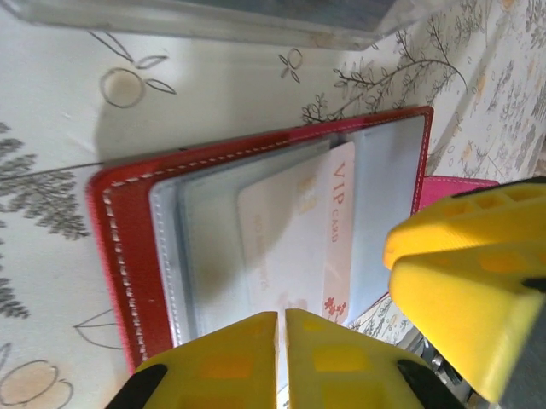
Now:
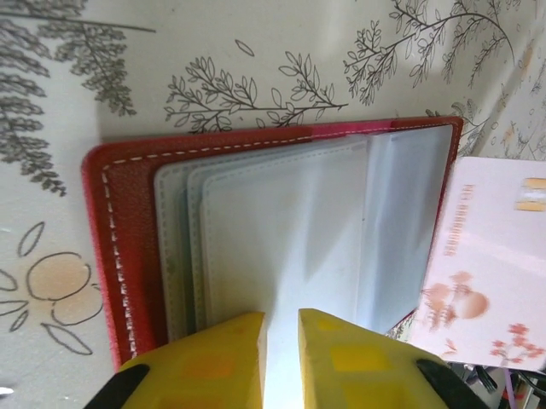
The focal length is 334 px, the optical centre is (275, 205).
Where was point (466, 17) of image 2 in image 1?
[414, 66]
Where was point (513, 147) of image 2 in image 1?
[471, 163]
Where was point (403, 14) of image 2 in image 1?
[349, 81]
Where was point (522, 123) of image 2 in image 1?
[480, 140]
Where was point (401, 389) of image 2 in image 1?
on the gripper
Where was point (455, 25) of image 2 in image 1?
[403, 75]
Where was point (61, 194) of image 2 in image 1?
[25, 316]
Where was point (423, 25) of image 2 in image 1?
[370, 84]
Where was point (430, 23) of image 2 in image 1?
[377, 81]
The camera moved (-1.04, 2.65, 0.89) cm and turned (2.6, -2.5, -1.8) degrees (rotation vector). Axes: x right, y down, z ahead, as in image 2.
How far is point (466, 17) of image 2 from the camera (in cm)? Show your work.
In image 1: (414, 66)
Lens distortion: small
Without the rotation = (414, 66) rotated by (-2.6, 2.5, 1.8) degrees = (433, 86)
Disparity in y = 86 - 17 = 69 px
Pixels from centre = 86 - 205 = -119 px
Depth = (focal length * move down - pixels from centre * move ahead) / disparity = (334 * 2.65 - (-119) * 0.89) / 69 = (885.1 - (-105.91)) / 69 = 991.01 / 69 = 14.4 cm
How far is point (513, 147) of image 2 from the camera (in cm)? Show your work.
In image 1: (471, 163)
Lens distortion: small
Without the rotation = (471, 163) rotated by (-2.6, 2.5, 1.8) degrees = (491, 184)
Disparity in y = 184 - 147 = 37 px
Pixels from centre = 184 - 205 = -21 px
Depth = (focal length * move down - pixels from centre * move ahead) / disparity = (334 * 2.65 - (-21) * 0.89) / 37 = (885.1 - (-18.69)) / 37 = 903.79 / 37 = 24.4 cm
